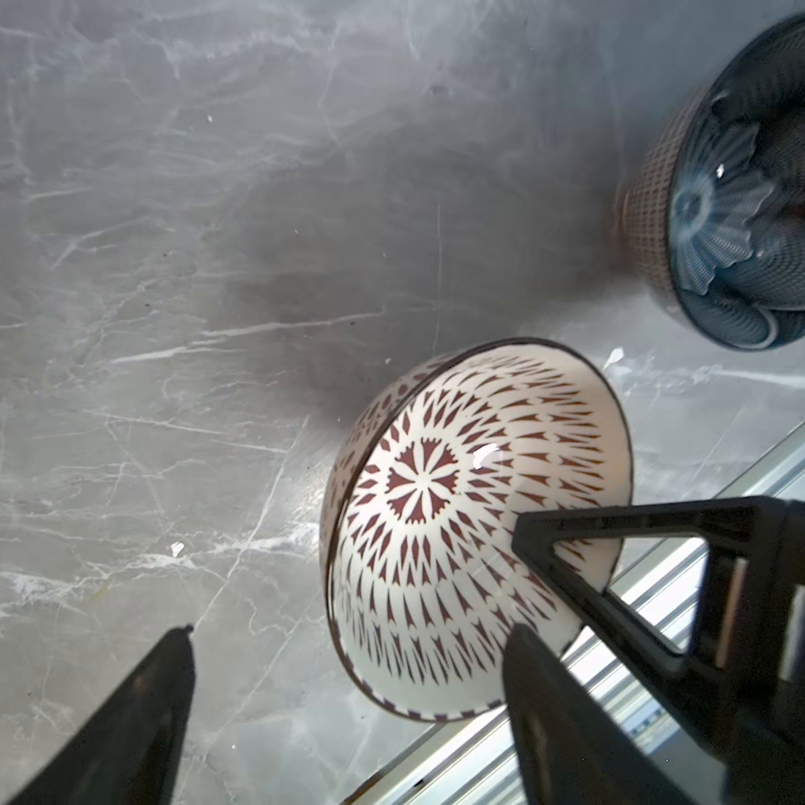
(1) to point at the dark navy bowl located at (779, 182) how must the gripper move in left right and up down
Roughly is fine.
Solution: right by 20 cm and up by 8 cm
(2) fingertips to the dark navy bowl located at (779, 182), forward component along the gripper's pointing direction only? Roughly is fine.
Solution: 17 cm
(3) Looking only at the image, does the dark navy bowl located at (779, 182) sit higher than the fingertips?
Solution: yes
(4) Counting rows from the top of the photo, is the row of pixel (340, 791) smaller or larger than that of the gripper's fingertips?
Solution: larger
